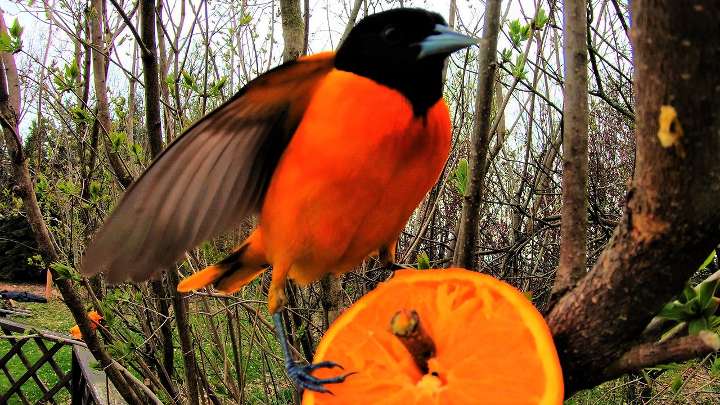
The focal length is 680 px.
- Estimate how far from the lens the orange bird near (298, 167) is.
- 24.2 cm
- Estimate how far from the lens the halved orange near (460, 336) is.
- 19.3 cm
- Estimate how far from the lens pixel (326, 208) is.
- 24.2 cm
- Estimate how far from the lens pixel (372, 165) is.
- 23.1 cm
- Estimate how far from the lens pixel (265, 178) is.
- 25.7 cm
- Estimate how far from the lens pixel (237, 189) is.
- 25.1 cm
